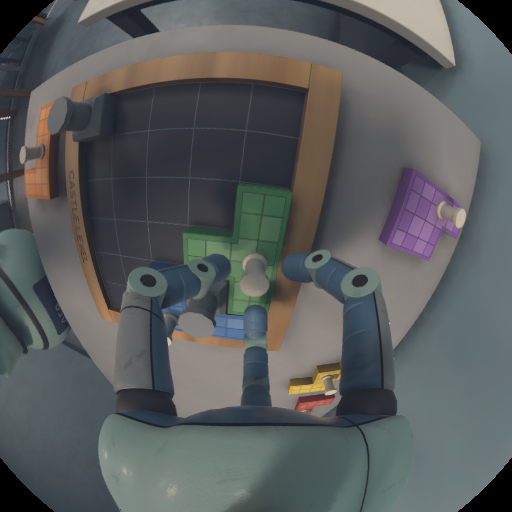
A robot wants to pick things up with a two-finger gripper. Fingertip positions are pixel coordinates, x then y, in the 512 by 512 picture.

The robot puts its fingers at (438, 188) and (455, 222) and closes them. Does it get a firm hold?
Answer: Yes

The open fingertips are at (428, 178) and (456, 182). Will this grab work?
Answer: No

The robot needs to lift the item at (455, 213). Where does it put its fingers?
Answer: [[439, 229], [450, 192]]

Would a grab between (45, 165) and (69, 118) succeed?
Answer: No

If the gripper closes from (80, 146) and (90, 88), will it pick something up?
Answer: Yes

